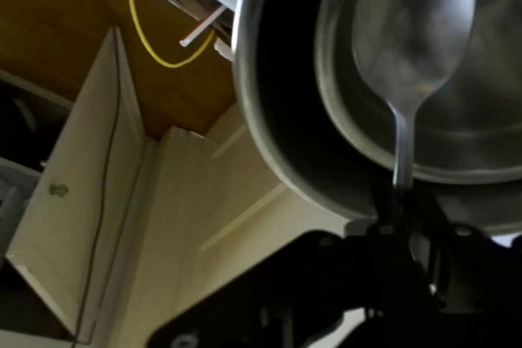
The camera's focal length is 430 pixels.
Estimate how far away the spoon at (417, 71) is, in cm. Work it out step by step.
True size ≈ 3.6 cm
Opposite edges: (356, 66), (452, 74)
Size in the image = √((452 - 356)² + (74 - 66)²) = 96 px
Depth = focal length · true size / size in the image = 430 · 3.6 / 96 = 16.1 cm
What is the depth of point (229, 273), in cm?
106.8
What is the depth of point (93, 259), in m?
1.01
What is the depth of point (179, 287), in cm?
120.1
